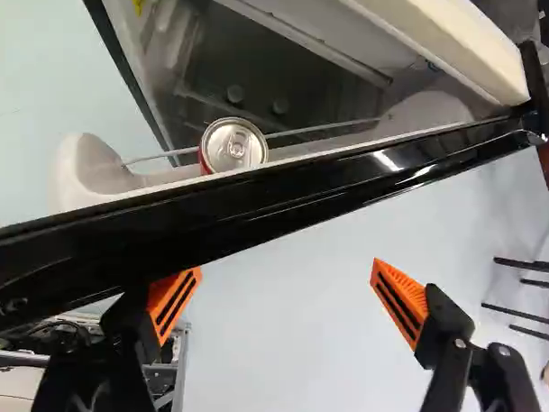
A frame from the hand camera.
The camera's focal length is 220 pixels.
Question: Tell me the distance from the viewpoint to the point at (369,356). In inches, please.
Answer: 40.1 inches

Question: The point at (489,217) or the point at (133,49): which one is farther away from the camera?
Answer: The point at (489,217)

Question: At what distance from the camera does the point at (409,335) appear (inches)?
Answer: 4.6 inches

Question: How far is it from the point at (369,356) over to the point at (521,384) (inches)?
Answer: 48.3 inches

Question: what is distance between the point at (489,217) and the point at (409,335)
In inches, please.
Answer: 77.1 inches

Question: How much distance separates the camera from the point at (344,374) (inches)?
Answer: 38.1 inches

